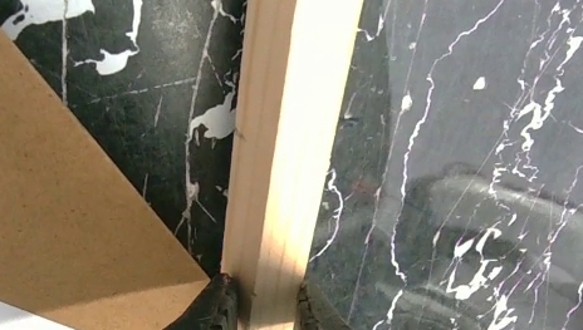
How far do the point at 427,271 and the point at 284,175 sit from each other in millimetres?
111

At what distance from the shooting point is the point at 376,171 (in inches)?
6.58

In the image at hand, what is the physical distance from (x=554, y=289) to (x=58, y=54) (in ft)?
0.845

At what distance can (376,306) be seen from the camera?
0.207 m

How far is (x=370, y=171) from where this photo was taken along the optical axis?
166 millimetres

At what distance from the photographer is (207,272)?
15.5cm

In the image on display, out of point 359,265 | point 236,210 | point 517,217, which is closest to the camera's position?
point 236,210

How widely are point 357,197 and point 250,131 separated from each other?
0.187 ft

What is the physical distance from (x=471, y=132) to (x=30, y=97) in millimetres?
131

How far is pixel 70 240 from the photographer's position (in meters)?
0.125

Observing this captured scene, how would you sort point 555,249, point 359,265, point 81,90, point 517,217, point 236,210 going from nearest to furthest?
point 81,90, point 236,210, point 359,265, point 517,217, point 555,249

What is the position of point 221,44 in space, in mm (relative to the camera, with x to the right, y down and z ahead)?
(-15, -26, 123)

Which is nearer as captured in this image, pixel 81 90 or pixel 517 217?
pixel 81 90

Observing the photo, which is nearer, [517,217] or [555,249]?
[517,217]

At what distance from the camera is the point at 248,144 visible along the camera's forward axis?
0.126 metres

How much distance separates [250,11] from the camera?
0.384ft

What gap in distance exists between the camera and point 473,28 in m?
0.155

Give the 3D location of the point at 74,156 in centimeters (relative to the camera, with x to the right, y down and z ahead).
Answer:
(-4.6, -0.2, 11.5)

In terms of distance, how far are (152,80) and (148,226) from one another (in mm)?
37

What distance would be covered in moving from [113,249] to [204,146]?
34mm

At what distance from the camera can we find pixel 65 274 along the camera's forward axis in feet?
0.425

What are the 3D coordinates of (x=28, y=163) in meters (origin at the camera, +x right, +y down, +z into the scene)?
(-0.055, 0.000, 0.111)

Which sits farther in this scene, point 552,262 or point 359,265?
point 552,262
